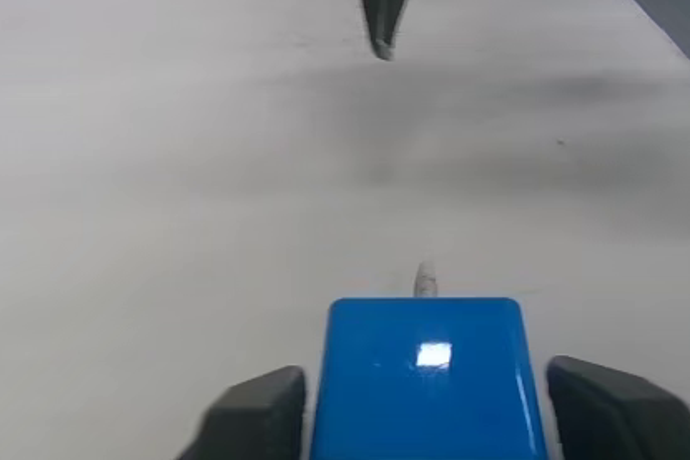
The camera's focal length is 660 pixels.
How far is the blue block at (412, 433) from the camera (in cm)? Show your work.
Actual span ~ 2.8 cm
Edge pixels: (315, 433), (542, 433)
Apparent span = 542 - 315 = 227 px
Distance = focal length * actual span / apparent span = 660 * 2.8 / 227 = 8.1 cm
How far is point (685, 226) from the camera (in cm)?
14.4
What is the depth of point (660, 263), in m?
0.136
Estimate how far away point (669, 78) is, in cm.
18.9
